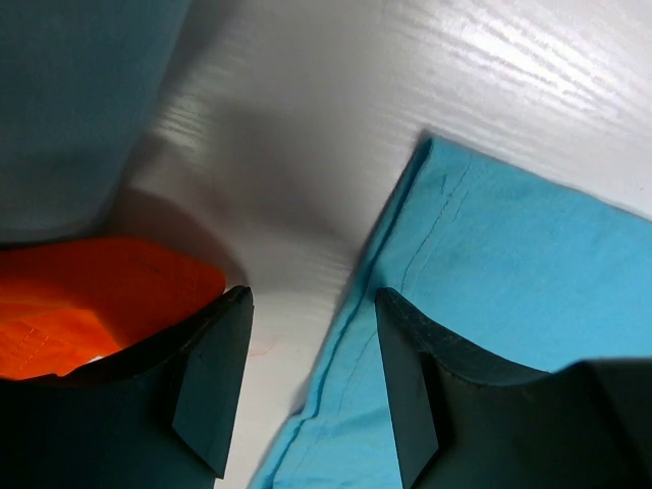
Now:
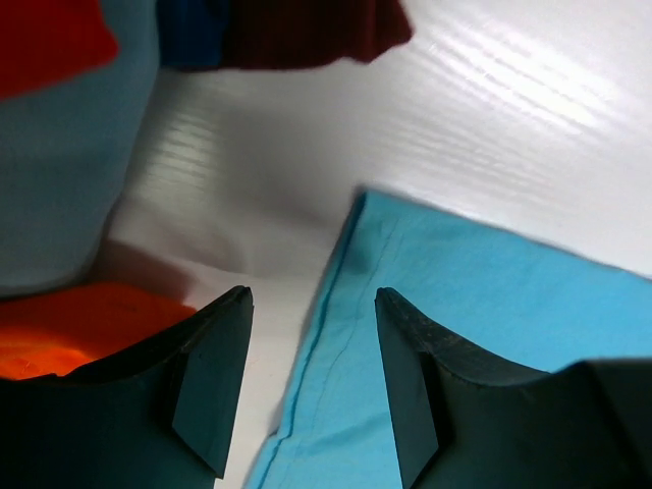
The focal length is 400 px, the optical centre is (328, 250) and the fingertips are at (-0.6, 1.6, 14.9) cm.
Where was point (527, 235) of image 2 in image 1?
[603, 199]
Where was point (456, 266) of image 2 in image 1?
[520, 232]
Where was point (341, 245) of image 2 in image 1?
[395, 201]
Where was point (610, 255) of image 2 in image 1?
out of view
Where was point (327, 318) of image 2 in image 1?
[370, 287]
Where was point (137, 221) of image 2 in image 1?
[159, 172]
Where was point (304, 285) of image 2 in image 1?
[348, 247]
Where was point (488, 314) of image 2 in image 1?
[546, 288]
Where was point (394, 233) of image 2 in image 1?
[458, 189]
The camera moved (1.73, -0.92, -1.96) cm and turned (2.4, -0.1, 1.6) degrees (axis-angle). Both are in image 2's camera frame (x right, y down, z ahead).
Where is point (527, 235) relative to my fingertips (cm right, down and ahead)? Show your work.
Same point in image 1: (603, 199)
Lens distortion: small
Without the rotation = (603, 199) rotated by (-2.4, 0.1, -1.6) degrees = (601, 208)
Parallax in x = 601 - 527 = 74 px
Pixels from centre = 601 - 328 = 273 px
Depth = (focal length * move right - pixels from centre * move ahead) / parallax = (400 * 1.73 - 273 * (-1.96)) / 74 = (692 - (-535.08)) / 74 = 1227.08 / 74 = 16.6 cm
Right of the camera = (x - centre x) * depth / focal length = (527 - 328) * 16.6 / 400 = 8.3 cm
Down from the camera = (y - centre y) * depth / focal length = (235 - 250) * 16.6 / 400 = -0.6 cm
From the fingertips = (right, down, depth) - fingertips = (8.3, -0.6, 16.6) - (-0.6, 1.6, 14.9) = (8.9, -2.2, 1.7) cm
Between the fingers? no
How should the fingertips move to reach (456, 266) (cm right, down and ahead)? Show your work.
Same point in image 1: (520, 232)
Lens distortion: small
Without the rotation = (520, 232) rotated by (-2.4, 0.1, -1.6) degrees = (520, 243)
Parallax in x = 520 - 456 = 64 px
Pixels from centre = 520 - 328 = 192 px
Depth = (focal length * move right - pixels from centre * move ahead) / parallax = (400 * 1.73 - 192 * (-1.96)) / 64 = (692 - (-376.32)) / 64 = 1068.32 / 64 = 16.7 cm
Right of the camera = (x - centre x) * depth / focal length = (456 - 328) * 16.7 / 400 = 5.3 cm
Down from the camera = (y - centre y) * depth / focal length = (266 - 250) * 16.7 / 400 = 0.7 cm
From the fingertips = (right, down, depth) - fingertips = (5.3, 0.7, 16.7) - (-0.6, 1.6, 14.9) = (5.9, -0.9, 1.8) cm
Between the fingers? no
